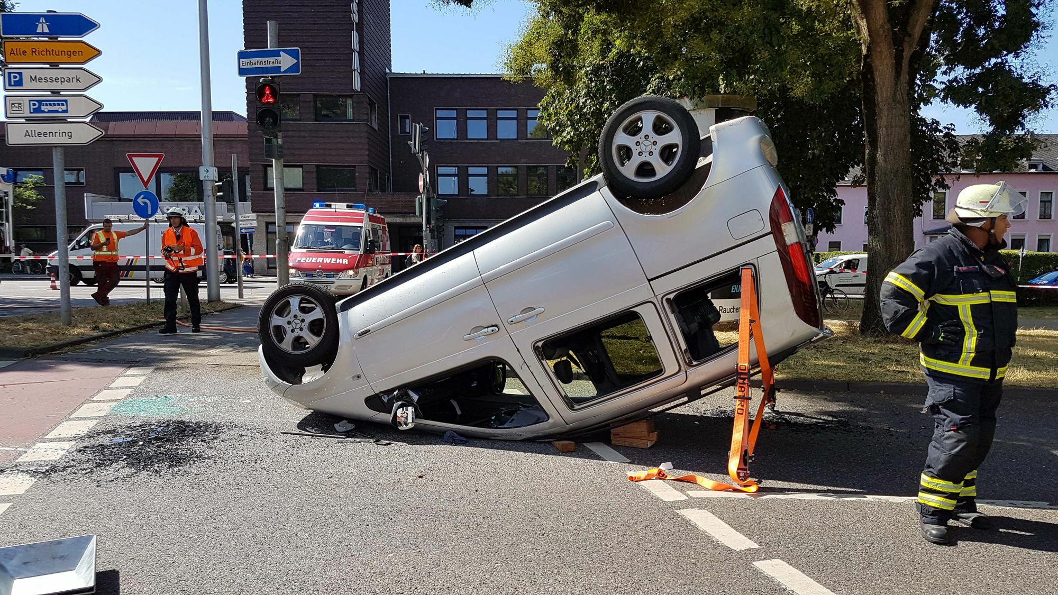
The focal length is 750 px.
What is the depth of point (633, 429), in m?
5.512
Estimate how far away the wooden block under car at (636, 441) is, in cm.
553.9
